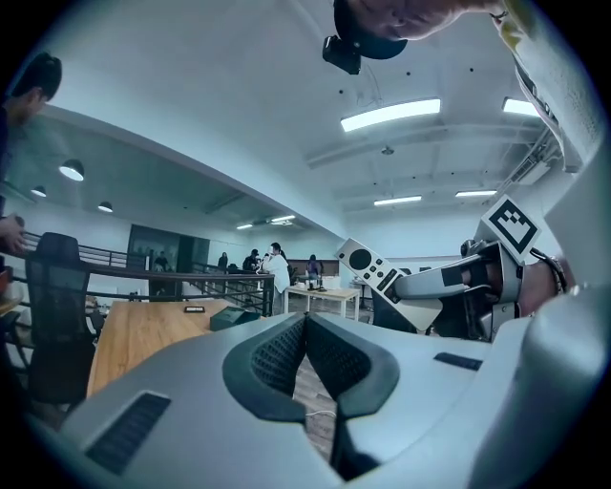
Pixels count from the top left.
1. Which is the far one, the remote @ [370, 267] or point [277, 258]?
point [277, 258]
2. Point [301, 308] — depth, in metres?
3.805 m
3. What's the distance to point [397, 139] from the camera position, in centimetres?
230.3 cm
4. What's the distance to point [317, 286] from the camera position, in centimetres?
282.2 cm
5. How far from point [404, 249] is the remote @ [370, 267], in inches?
224.7 in
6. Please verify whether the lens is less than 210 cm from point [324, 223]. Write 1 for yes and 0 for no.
0
